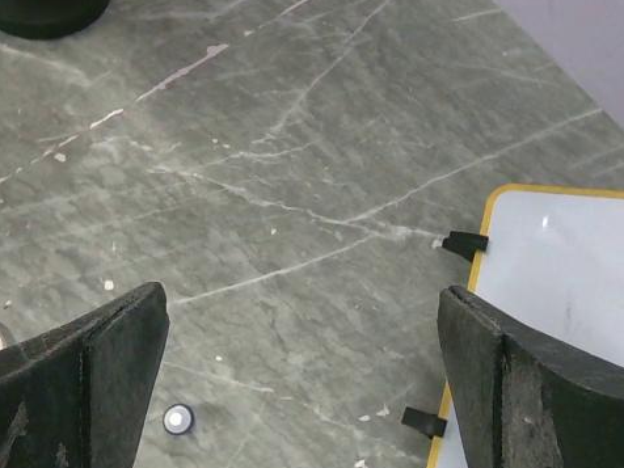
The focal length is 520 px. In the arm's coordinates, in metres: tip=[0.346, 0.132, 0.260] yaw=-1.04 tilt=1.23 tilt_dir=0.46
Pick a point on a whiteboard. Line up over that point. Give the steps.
Whiteboard: at (619, 274)
Spot straight below the gripper: (253, 366)
Offset right in the picture ≈ 0.256 m
Offset up in the picture ≈ 0.063 m
Picture right, in the arm's axes = (cos(yaw), sin(yaw)) = (cos(-1.04), sin(-1.04)) = (0.506, -0.862)
Picture up, in the arm's axes = (-sin(yaw), cos(yaw)) = (0.862, 0.506)
Move = offset right · picture right + offset up · picture up = 0.256 · (0.506, -0.862) + 0.063 · (0.862, 0.506) = (0.184, -0.189) m
New position = tip + move = (0.346, 0.132) + (0.184, -0.189) = (0.530, -0.057) m
Length of the move = √(0.184² + (-0.189)²) = 0.264 m
Lined up before moving (within 0.02 m)? 0.264 ≥ 0.02, so no
